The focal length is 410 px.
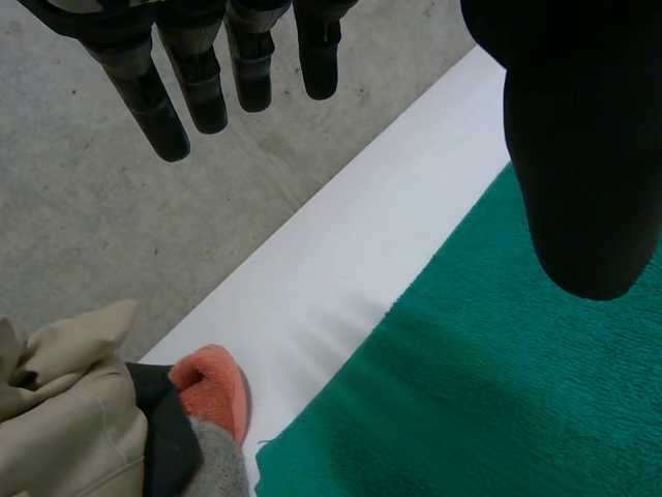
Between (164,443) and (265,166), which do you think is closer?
(164,443)

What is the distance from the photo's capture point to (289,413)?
0.955 feet

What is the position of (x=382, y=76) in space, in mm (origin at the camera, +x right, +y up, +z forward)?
(87, 306, 703)

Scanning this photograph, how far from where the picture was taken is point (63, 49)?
503 millimetres

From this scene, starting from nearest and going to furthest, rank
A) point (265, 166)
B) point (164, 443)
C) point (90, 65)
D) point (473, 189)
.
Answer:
1. point (164, 443)
2. point (473, 189)
3. point (90, 65)
4. point (265, 166)

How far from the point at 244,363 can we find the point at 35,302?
342mm

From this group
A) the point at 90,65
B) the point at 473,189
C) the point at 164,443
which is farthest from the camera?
the point at 90,65

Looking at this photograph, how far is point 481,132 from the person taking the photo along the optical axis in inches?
17.67

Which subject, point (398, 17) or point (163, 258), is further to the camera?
point (398, 17)

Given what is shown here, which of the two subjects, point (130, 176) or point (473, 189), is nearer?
point (473, 189)

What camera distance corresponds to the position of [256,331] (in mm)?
420

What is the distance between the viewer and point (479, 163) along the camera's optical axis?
398mm

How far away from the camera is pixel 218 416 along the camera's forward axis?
0.303m

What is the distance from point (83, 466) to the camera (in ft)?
0.698

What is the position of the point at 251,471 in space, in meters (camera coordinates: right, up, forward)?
(-0.053, -0.146, 0.268)

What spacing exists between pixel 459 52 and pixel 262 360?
2.279ft

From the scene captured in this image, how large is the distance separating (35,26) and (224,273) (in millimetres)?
390

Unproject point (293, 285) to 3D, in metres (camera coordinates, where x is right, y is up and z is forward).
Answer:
(-0.043, -0.037, 0.452)

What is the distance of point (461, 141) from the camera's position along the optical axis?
18.24 inches

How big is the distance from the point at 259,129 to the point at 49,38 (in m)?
0.279

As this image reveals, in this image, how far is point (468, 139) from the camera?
0.456 metres

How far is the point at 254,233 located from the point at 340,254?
0.249 metres

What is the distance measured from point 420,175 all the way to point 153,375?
1.118 feet
